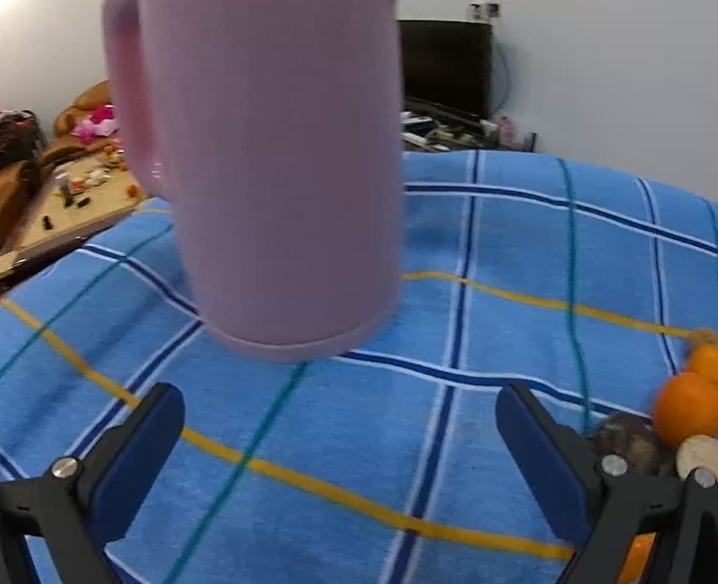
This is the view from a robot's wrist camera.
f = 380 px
* **the surface at (515, 158) distance to camera:** 0.272 metres
* **lilac kettle pixel:** (276, 128)
* **farther one between the blue checked cloth near (504, 250) and the surface at (215, 578):** the blue checked cloth near (504, 250)
* **the surface at (25, 320) distance from viewpoint:** 0.172 metres
